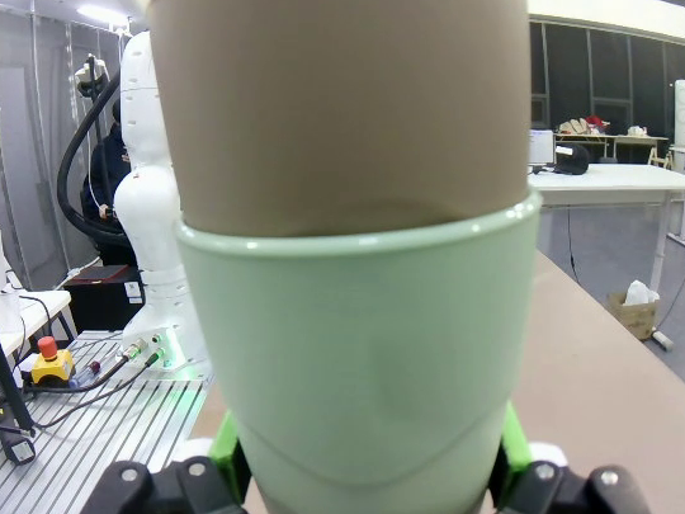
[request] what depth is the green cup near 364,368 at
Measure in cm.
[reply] 6.9cm
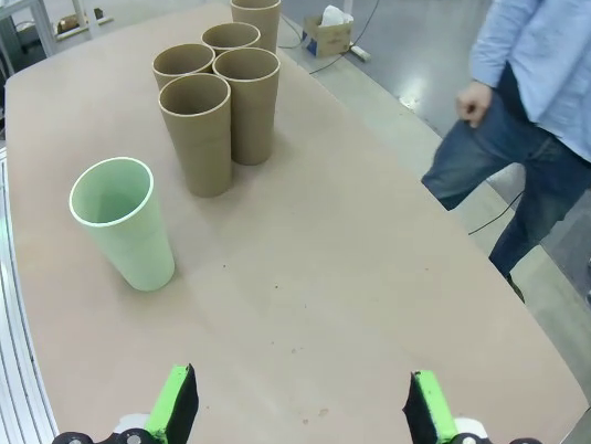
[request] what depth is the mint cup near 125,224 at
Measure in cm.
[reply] 34.5cm
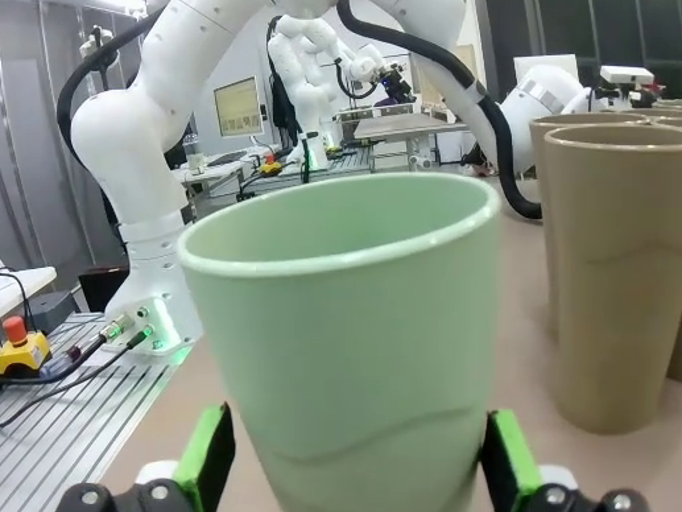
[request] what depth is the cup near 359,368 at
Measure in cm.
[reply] 8.6cm
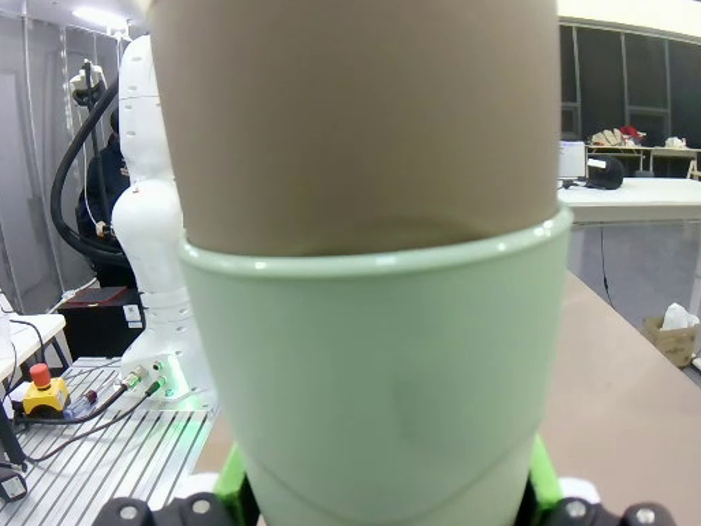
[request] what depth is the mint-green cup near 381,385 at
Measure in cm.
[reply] 6.6cm
